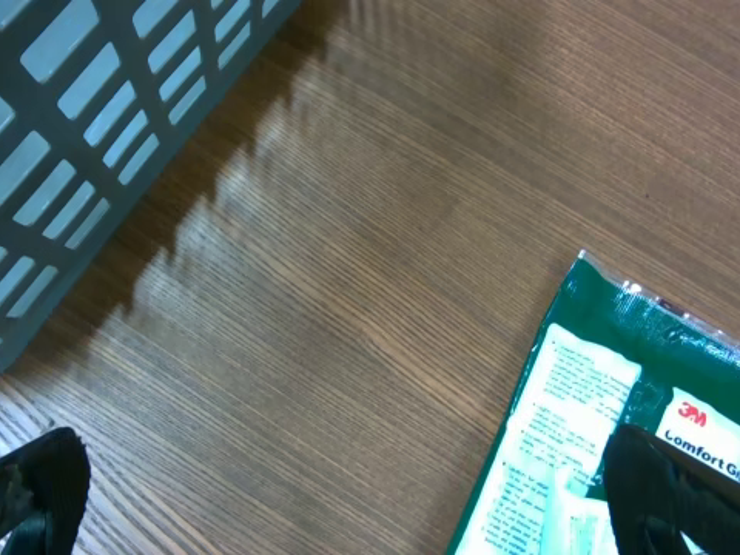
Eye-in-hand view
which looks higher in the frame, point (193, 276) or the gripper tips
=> In the frame, point (193, 276) appears higher than the gripper tips.
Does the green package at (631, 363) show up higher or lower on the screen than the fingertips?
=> The green package at (631, 363) is higher in the picture.
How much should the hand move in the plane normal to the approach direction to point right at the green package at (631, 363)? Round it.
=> Go 15 cm to the right and 8 cm down.
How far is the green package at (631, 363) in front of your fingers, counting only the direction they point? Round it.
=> Still 15 cm.
